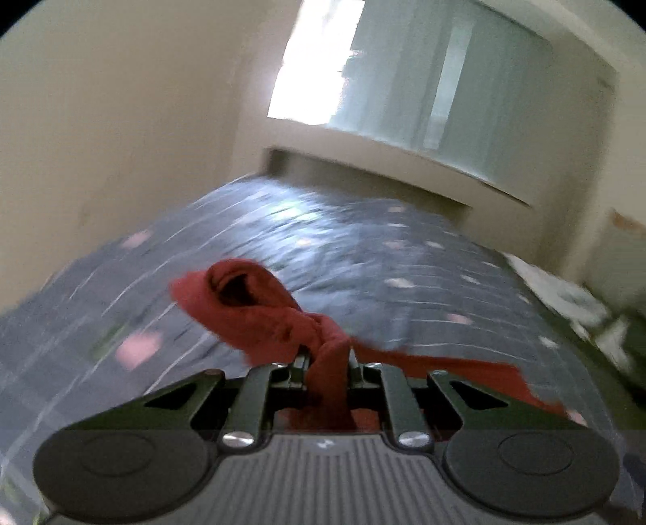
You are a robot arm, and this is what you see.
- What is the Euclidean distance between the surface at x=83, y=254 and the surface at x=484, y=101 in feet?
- 9.2 ft or so.
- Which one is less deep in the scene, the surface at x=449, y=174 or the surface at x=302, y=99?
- Pretty sure it's the surface at x=449, y=174.
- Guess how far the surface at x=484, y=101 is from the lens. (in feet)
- Roughly 6.0 ft from the viewpoint.
